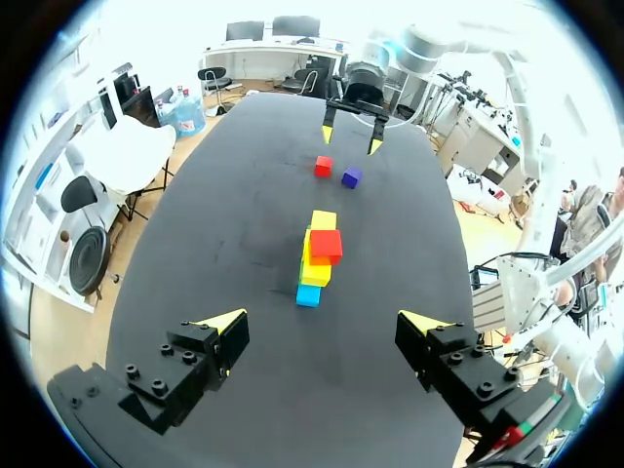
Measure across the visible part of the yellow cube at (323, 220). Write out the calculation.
Actual span ≈ 3.3 cm
Opposite edges: (311, 220), (336, 220)
Apparent span = 336 - 311 = 25 px
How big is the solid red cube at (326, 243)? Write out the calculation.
Actual span ≈ 3.5 cm
Opposite edges: (326, 230), (326, 263)
Apparent span = 263 - 230 = 33 px
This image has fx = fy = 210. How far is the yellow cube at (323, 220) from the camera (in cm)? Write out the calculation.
Distance = focal length * actual span / apparent span = 210 * 3.3 / 25 = 27.7 cm
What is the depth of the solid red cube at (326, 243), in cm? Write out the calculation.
Distance = focal length * actual span / apparent span = 210 * 3.5 / 33 = 22.3 cm
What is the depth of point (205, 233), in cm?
31.7
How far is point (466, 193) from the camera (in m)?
1.60
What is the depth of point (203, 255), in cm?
29.8
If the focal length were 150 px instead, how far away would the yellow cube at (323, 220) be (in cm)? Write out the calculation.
Distance = focal length * actual span / apparent span = 150 * 3.3 / 25 = 19.8 cm
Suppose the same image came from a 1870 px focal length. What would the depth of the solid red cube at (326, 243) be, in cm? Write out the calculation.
Distance = focal length * actual span / apparent span = 1870 * 3.5 / 33 = 198.3 cm
